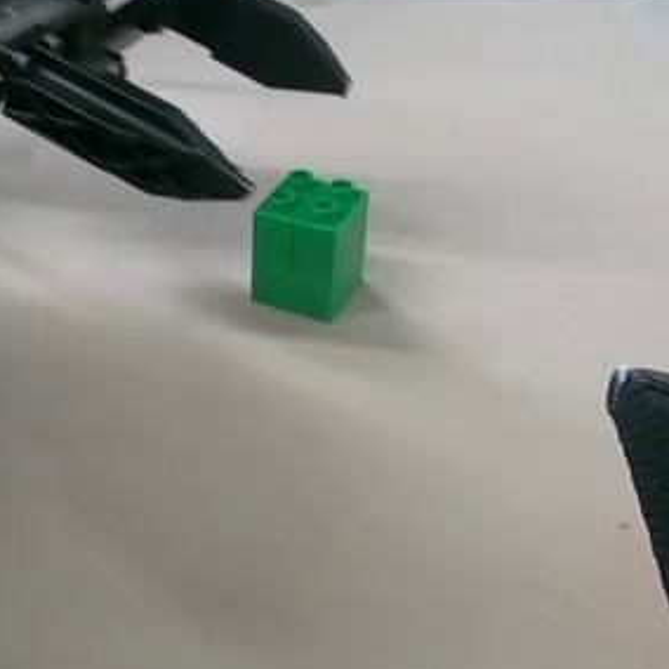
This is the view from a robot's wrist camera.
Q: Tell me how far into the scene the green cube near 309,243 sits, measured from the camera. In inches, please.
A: 12 inches.
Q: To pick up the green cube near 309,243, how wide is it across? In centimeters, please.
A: Something like 4 centimeters.
